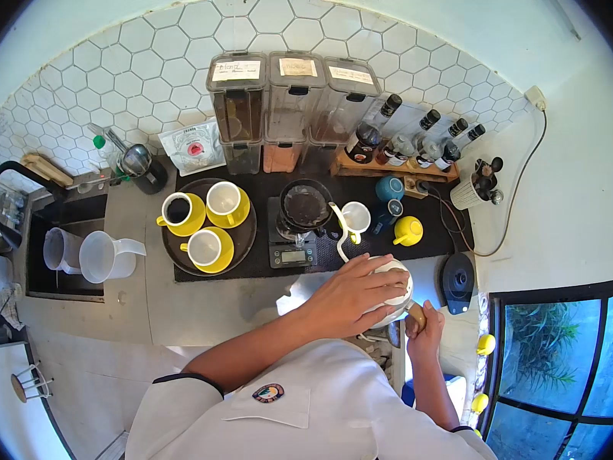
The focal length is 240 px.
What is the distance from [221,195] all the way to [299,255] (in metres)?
0.295

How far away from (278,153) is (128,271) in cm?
55.4

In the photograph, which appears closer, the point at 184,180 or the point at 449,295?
the point at 184,180

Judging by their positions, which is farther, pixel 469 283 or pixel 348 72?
pixel 469 283

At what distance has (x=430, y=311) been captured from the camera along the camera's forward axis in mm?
337

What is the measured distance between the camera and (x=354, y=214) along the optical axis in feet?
2.225

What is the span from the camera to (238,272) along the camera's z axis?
603 mm

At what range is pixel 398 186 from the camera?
0.702 metres

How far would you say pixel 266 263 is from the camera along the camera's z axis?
2.016ft

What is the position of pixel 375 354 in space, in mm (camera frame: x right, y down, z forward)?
(486, 864, 1439)

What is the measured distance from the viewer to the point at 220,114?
1.292ft

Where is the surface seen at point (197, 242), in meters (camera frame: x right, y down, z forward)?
(-0.281, 0.030, 0.563)

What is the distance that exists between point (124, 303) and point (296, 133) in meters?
0.659

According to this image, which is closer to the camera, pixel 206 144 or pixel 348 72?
pixel 348 72

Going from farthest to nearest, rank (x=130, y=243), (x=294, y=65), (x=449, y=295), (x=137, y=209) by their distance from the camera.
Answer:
(x=449, y=295), (x=137, y=209), (x=130, y=243), (x=294, y=65)

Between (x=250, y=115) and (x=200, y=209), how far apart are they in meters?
0.313

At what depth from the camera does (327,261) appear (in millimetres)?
659

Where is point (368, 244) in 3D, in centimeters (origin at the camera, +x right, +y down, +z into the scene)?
(18.7, 4.3, 69.0)

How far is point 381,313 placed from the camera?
30.3cm

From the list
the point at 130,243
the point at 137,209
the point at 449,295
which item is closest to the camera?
the point at 130,243

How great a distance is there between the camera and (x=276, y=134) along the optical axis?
1.681ft

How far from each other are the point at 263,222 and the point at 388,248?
1.272 feet

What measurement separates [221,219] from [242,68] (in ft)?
1.291
